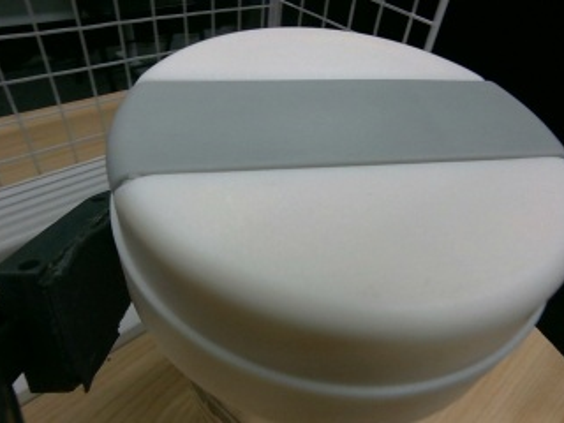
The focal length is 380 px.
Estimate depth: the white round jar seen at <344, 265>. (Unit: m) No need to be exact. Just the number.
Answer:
0.05
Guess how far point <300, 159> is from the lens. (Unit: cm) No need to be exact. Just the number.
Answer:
6
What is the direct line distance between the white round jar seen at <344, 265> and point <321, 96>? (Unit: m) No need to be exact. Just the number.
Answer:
0.04
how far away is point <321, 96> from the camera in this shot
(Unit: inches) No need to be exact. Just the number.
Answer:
3
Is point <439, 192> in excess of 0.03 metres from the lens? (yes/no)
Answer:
yes
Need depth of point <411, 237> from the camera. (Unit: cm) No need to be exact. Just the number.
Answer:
5
